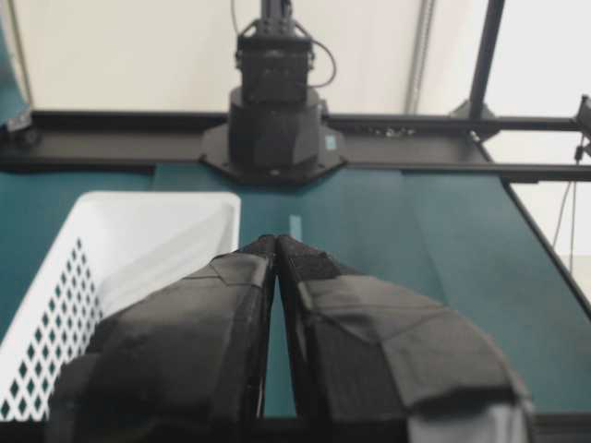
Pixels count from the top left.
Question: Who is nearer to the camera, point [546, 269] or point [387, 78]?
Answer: point [546, 269]

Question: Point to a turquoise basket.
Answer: no turquoise basket in view

